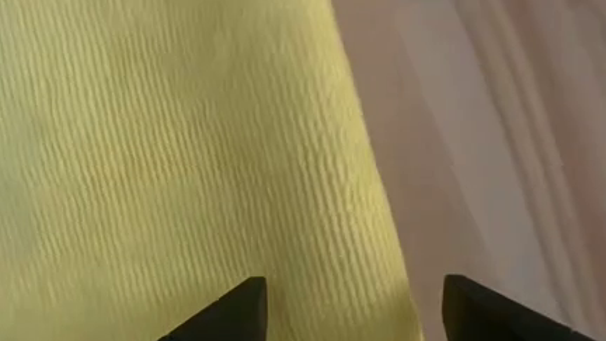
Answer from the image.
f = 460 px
The lateral move that lines the hand up with the yellow towel seen at [119, 160] is 65 millimetres left.
The TCP, moving up or down in the tool frame to center on the yellow towel seen at [119, 160], needs to go 26 millimetres up.
